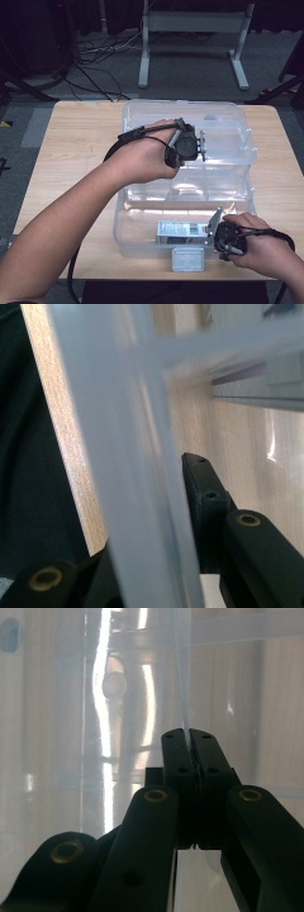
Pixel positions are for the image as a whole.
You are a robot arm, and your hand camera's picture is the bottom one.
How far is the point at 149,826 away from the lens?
0.07 meters

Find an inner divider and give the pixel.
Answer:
(186, 678)

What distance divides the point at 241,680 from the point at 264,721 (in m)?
0.05

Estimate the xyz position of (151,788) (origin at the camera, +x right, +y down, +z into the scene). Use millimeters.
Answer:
(0, 9, 83)

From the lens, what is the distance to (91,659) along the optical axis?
297 millimetres

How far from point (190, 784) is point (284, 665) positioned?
223 mm

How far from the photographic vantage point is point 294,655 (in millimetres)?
250

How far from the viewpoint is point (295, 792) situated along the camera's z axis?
25.2cm

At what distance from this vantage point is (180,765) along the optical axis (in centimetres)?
9.4

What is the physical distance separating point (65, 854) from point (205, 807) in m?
0.04

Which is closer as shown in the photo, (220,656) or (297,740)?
(297,740)

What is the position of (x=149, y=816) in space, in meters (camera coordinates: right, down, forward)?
(0.000, 0.014, 0.070)

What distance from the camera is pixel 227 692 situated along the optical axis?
10.85 inches

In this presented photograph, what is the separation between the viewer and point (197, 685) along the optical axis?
0.945 feet

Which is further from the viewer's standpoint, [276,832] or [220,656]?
[220,656]

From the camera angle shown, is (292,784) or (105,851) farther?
(292,784)

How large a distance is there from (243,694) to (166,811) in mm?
229

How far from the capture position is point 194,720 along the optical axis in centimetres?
29.0
